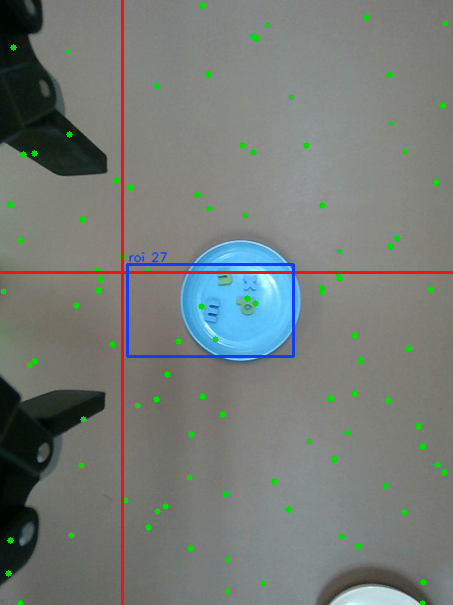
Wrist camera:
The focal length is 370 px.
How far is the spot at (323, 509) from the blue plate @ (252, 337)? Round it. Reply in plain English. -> I'd say 32 centimeters.
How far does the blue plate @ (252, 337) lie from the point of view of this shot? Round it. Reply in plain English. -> Around 63 centimeters.
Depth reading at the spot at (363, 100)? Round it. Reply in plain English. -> Depth: 60 centimeters.
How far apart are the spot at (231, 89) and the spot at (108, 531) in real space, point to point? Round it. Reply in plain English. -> Estimated: 83 centimeters.
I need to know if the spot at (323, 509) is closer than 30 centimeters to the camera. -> no
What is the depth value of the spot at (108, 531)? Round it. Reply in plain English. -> 68 centimeters.
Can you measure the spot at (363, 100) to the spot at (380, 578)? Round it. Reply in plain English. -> Straight line: 80 centimeters.
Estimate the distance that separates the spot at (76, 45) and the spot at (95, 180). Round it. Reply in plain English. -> 25 centimeters
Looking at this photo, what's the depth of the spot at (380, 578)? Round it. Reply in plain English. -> Roughly 61 centimeters from the viewpoint.
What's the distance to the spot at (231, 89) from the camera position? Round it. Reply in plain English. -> Its depth is about 63 centimeters.
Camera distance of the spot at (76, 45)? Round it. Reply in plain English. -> 67 centimeters, roughly.
